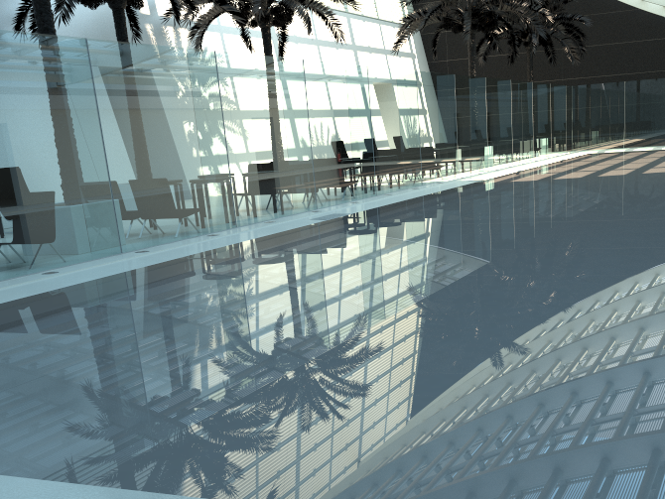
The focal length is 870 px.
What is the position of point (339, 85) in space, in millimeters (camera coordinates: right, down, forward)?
(176, -3138, 18057)

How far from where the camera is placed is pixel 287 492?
11.1 ft

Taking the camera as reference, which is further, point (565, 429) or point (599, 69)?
point (599, 69)

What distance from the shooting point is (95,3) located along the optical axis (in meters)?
19.3

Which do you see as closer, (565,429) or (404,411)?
(565,429)

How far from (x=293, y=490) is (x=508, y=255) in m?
6.44

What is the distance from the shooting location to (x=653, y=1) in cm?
3120

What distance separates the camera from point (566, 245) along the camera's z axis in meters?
9.84

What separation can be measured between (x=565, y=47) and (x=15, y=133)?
28769 millimetres

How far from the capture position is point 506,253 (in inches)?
377

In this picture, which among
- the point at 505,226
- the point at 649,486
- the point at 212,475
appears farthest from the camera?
the point at 505,226

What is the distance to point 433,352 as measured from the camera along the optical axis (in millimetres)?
5442

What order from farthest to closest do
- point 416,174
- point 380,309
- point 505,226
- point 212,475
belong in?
point 416,174 → point 505,226 → point 380,309 → point 212,475

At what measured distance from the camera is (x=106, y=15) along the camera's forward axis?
2265 cm

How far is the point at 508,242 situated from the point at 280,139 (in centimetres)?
644

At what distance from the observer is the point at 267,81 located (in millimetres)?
15576

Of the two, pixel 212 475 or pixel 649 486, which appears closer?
pixel 649 486

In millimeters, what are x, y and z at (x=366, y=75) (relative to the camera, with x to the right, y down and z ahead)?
(748, -3545, 19208)

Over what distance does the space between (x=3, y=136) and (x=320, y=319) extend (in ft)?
17.6

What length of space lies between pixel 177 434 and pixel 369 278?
4557 mm

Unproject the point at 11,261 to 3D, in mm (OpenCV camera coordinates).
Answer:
(-3648, 169, 10335)

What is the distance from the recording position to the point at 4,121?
410 inches

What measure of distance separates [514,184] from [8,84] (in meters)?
13.0
